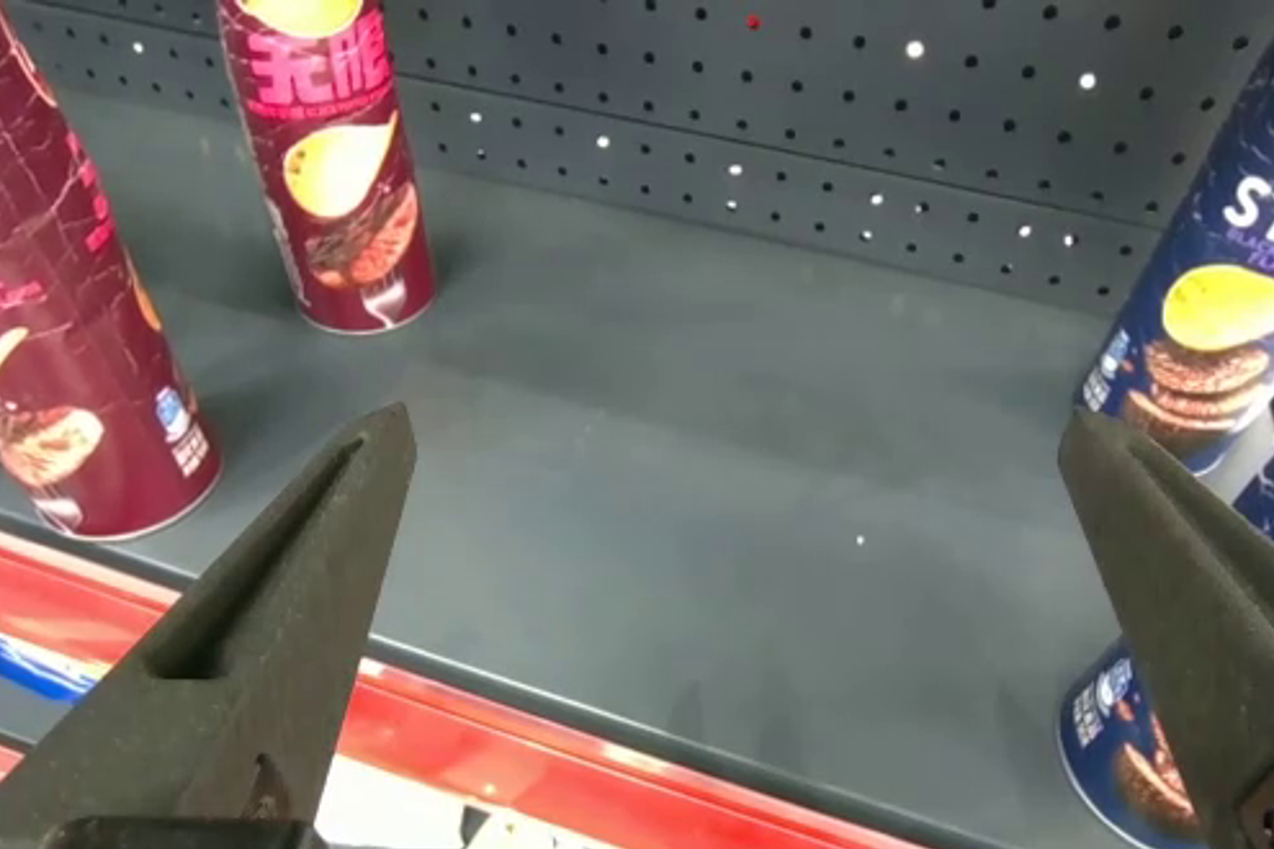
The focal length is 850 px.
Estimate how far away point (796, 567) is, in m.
0.315
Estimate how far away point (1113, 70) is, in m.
0.353
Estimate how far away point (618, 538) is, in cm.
31.9
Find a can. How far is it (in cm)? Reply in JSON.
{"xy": [307, 55], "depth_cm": 29.5}
